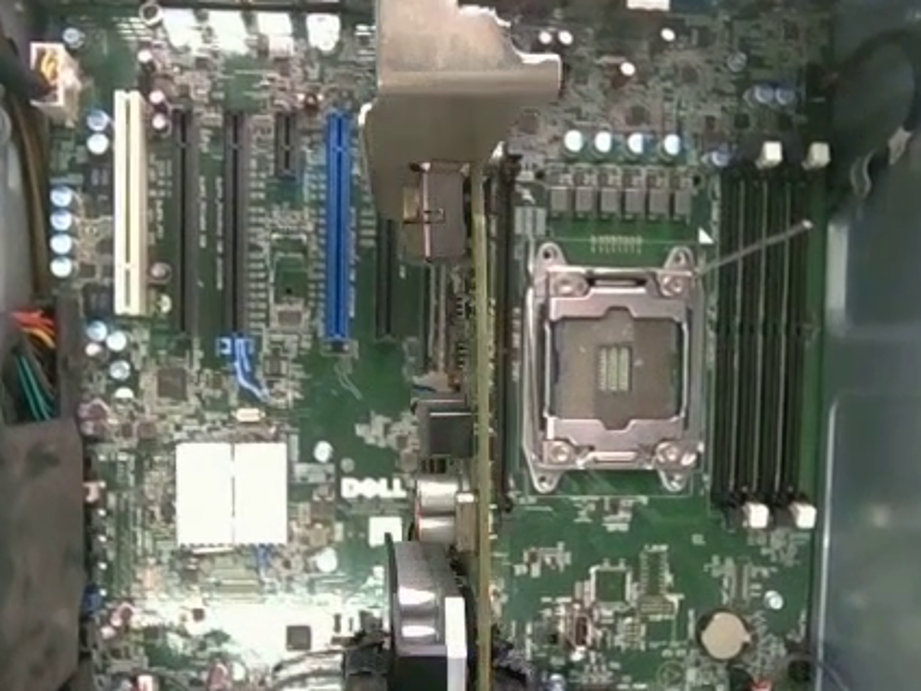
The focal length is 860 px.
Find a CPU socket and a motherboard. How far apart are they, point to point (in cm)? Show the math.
CPU socket: pixel (613, 335), depth ≈ 35.5 cm
Motherboard: pixel (270, 348), depth ≈ 34.9 cm
Offset in the image plane ≈ 14.2 cm
Depth offset = 35.5 - 34.9 = 0.6 cm
Distance = sqrt(offset in the image plane^2 + depth offset^2) = sqrt(14.2^2 + 0.6^2) = 14.2 cm
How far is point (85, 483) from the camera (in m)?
0.344
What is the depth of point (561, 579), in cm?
36.2
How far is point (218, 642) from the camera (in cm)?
35.5
